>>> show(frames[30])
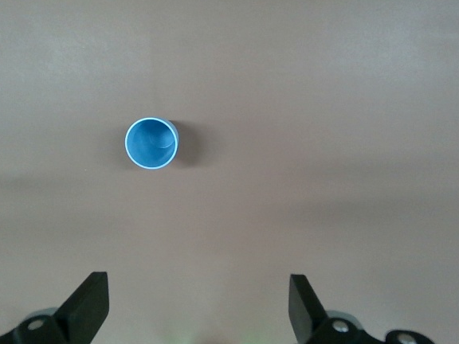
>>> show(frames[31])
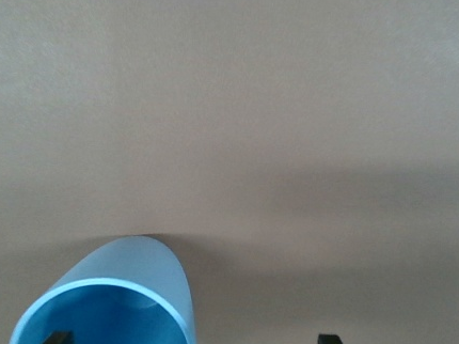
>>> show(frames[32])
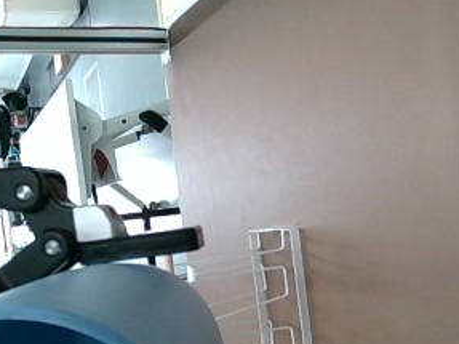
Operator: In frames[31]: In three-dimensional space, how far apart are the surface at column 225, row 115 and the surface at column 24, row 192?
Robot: 5.4 inches
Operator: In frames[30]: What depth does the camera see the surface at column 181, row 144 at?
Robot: 22.3 inches
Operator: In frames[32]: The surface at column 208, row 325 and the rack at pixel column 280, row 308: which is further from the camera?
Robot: the rack at pixel column 280, row 308
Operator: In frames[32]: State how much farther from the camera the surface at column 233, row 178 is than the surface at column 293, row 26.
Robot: 8.3 inches
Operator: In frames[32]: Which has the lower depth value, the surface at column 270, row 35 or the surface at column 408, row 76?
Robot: the surface at column 408, row 76
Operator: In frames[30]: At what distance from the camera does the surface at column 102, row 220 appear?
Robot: 23.6 inches
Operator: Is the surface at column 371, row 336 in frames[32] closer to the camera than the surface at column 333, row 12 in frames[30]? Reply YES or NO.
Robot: NO
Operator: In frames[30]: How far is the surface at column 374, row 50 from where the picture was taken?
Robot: 21.0 inches
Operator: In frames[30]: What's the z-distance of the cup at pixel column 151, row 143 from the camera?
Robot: 22.1 inches
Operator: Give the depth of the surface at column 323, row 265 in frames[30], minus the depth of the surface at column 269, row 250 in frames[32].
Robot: -12.3 inches
